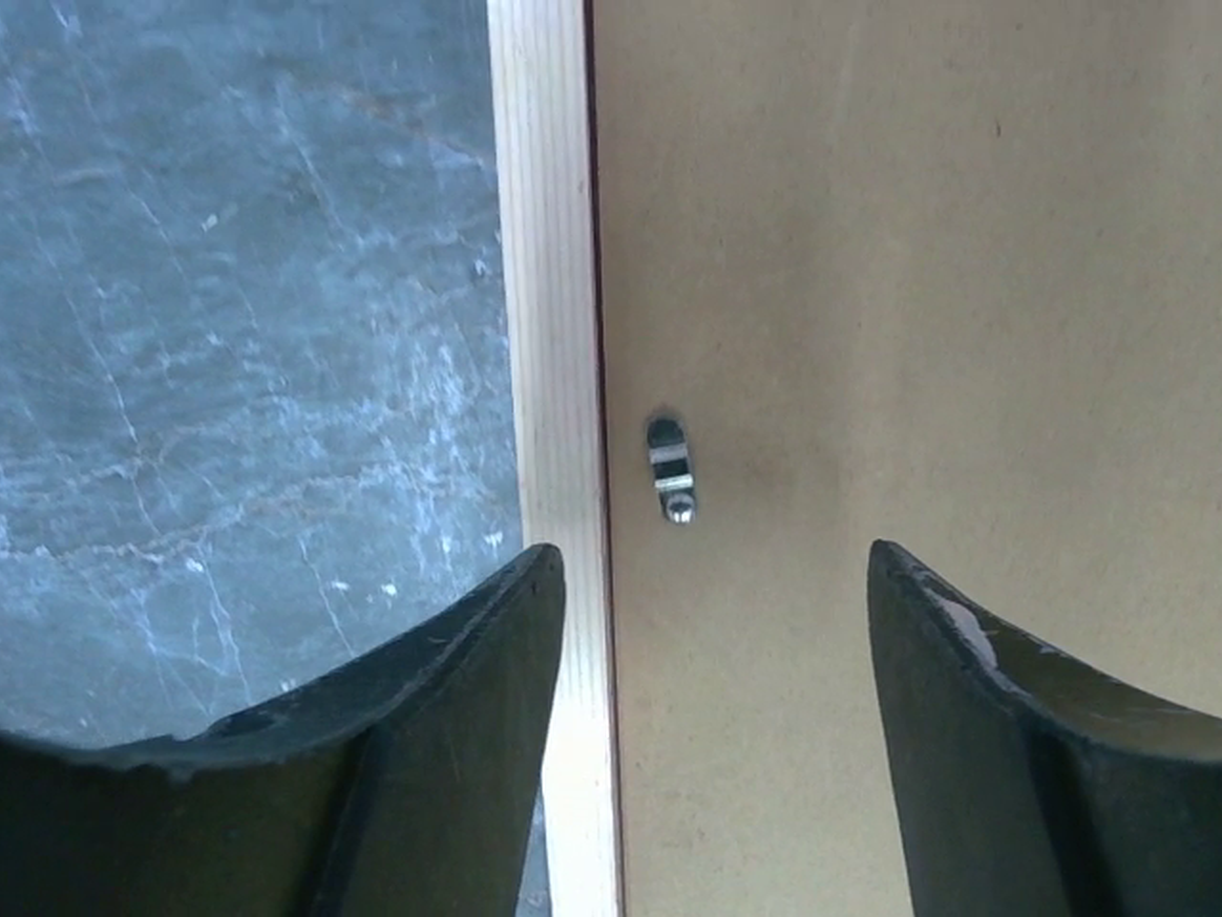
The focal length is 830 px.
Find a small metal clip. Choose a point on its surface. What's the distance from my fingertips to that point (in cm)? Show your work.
Where the fingertips would meet: pixel (712, 564), depth ~ 14.9 cm
Small metal clip: pixel (667, 440), depth ~ 17.3 cm
Forward = object depth - fingertip depth = 17.3 - 14.9 = 2.4 cm
Right of the fingertips ~ -1.0 cm
Down from the fingertips ~ -2.3 cm
Total distance = sqrt(forward**2 + right**2 + down**2) = sqrt(2.4**2 + (-1.0)**2 + (-2.3)**2) = 3.5 cm
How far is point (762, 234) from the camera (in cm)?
16.2
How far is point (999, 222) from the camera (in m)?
0.17
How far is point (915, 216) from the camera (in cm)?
16.3
